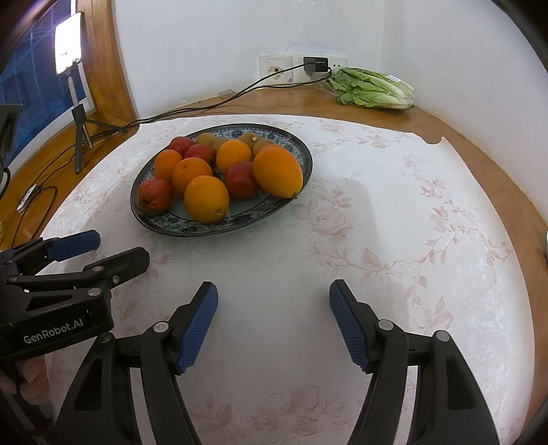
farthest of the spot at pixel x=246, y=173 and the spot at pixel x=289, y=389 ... the spot at pixel x=246, y=173
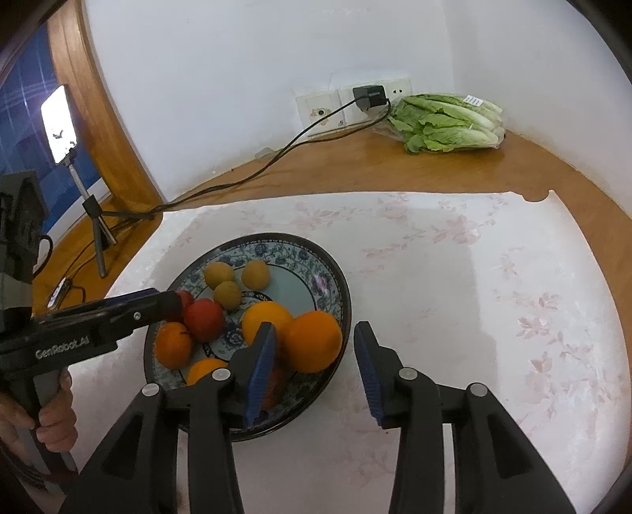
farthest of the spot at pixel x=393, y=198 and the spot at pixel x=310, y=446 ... the spot at pixel x=393, y=198
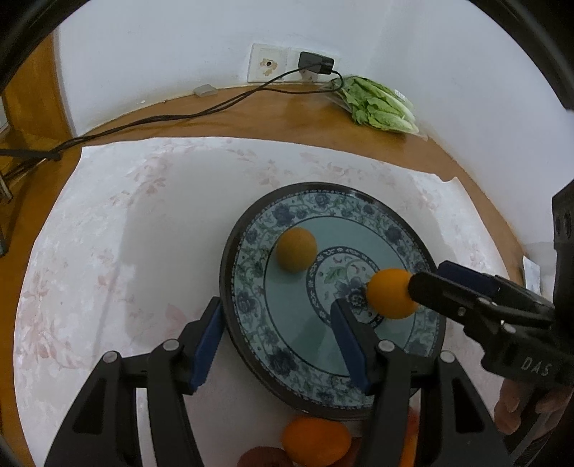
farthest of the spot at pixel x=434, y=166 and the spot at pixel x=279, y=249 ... the spot at pixel x=434, y=166
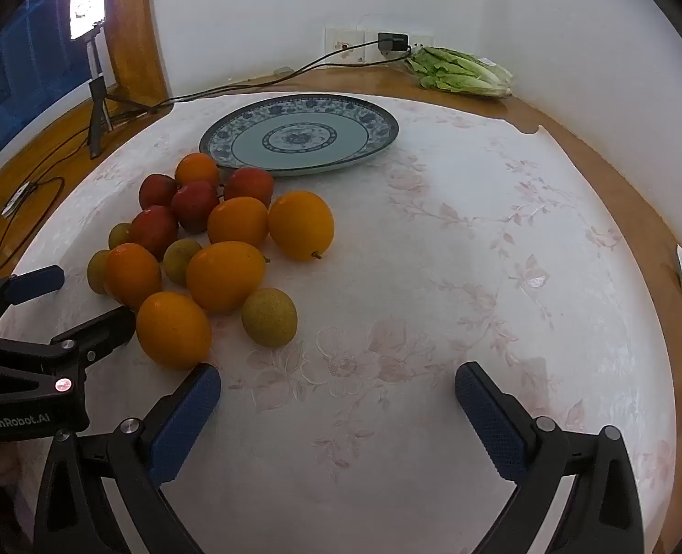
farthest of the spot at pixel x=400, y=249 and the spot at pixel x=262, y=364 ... the spot at pixel x=400, y=249
